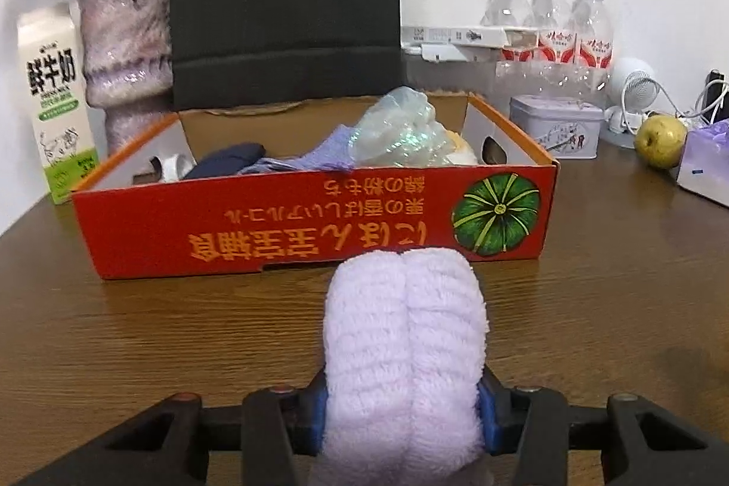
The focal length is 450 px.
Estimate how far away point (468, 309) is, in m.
0.135
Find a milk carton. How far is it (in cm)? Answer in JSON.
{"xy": [56, 101], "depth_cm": 35.0}
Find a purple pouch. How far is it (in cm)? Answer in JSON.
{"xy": [718, 170], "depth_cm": 39.0}
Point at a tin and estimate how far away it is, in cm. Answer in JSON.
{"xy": [558, 131], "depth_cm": 47.1}
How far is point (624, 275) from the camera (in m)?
0.283
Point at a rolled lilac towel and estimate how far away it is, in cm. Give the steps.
Location: (405, 340)
Opposite edges: (324, 371), (483, 370)
Size in the image = √((483 - 324)² + (371 - 370)²) = 159 px
True size ≈ 4.6 cm
Distance from the camera = focal length · true size / size in the image = 450 · 4.6 / 159 = 13.0 cm
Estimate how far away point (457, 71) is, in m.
0.461
